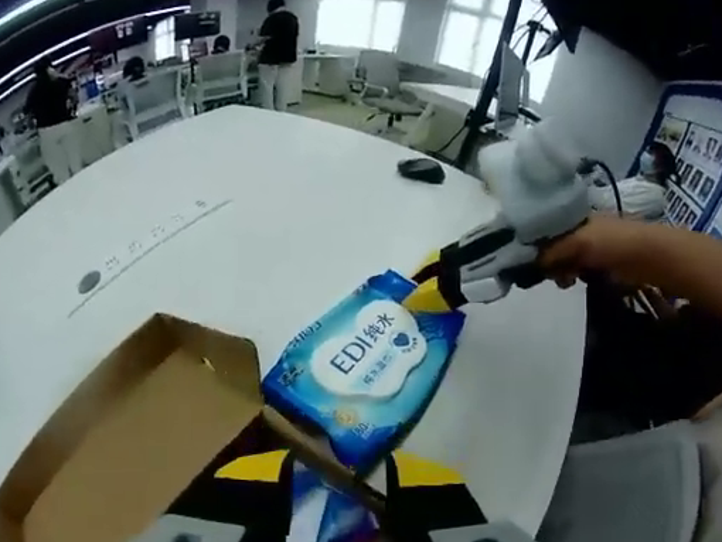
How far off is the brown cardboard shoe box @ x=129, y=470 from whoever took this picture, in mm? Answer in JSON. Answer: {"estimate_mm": 116}
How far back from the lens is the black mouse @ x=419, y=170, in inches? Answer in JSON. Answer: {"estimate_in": 22.0}
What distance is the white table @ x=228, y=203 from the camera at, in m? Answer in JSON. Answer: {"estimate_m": 0.431}
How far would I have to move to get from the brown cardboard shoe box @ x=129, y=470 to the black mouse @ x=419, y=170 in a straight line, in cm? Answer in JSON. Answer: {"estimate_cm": 61.1}
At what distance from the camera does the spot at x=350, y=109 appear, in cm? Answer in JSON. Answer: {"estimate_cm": 341.5}
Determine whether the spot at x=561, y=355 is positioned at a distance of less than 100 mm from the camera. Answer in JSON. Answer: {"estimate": false}
